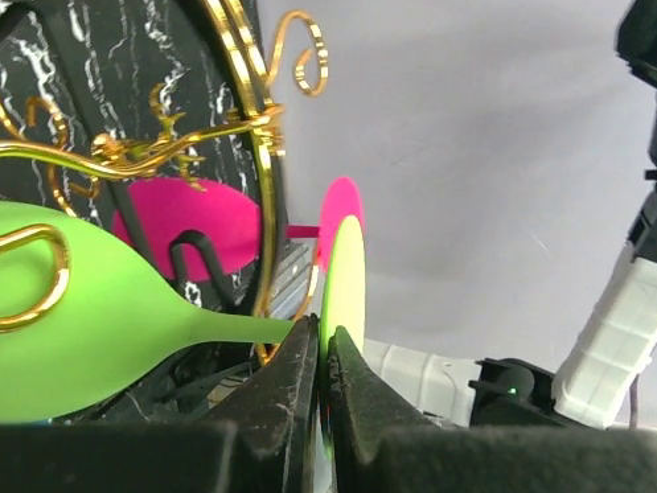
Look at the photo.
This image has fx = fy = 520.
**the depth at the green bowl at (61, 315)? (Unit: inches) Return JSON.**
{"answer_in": 6.1}

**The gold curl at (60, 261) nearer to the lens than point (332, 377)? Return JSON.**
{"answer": false}

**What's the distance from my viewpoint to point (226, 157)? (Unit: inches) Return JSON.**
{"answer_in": 27.4}

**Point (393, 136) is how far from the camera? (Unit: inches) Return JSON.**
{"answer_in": 30.9}

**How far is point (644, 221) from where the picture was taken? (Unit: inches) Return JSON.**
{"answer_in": 17.8}

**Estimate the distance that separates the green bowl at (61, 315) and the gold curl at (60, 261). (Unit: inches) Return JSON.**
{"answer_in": 0.6}

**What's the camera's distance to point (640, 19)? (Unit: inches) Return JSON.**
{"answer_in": 13.0}

